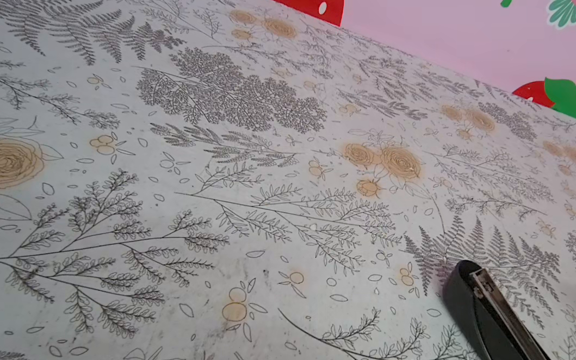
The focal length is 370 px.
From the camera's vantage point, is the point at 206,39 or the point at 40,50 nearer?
the point at 40,50

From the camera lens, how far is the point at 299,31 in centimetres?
46.1

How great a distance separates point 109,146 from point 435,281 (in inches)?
9.39

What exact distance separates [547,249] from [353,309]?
0.21m

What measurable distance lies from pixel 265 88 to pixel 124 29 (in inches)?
5.08

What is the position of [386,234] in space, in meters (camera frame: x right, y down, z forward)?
(0.076, 0.039, 0.266)

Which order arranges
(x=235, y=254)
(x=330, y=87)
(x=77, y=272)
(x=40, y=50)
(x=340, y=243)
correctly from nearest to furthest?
(x=77, y=272), (x=235, y=254), (x=340, y=243), (x=40, y=50), (x=330, y=87)

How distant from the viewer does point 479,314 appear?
205mm

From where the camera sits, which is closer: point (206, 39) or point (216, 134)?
point (216, 134)

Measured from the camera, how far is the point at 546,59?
509 mm

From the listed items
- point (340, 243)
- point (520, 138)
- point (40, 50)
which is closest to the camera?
point (340, 243)

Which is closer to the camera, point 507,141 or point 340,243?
point 340,243

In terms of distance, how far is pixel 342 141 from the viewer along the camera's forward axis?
13.06 inches

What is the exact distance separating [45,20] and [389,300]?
0.34 m

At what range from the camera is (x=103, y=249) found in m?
0.22

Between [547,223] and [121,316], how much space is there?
35.8 centimetres

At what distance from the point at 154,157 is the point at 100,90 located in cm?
7.6

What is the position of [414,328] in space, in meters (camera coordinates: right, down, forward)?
(0.080, 0.089, 0.214)

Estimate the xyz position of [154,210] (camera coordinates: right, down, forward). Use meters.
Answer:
(-0.079, 0.020, 0.242)

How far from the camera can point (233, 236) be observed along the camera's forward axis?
23.8 centimetres

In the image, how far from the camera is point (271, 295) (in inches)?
8.42

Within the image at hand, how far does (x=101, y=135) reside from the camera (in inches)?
10.90

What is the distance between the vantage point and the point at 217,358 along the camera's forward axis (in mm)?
185
